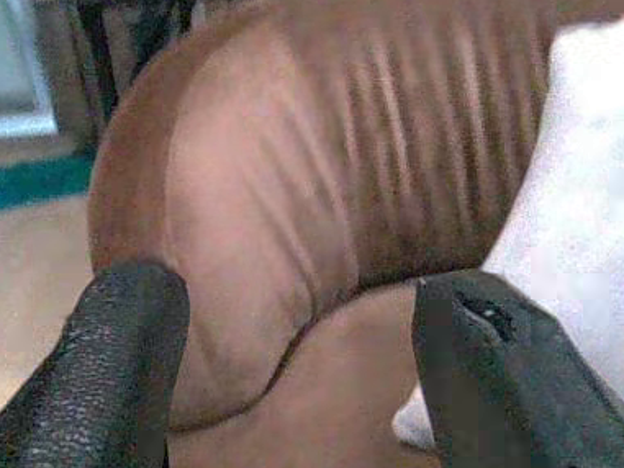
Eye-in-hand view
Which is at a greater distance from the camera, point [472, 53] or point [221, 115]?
point [472, 53]
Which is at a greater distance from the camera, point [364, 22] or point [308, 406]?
point [364, 22]
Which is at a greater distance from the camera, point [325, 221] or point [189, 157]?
point [325, 221]
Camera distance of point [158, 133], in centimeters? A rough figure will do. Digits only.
63
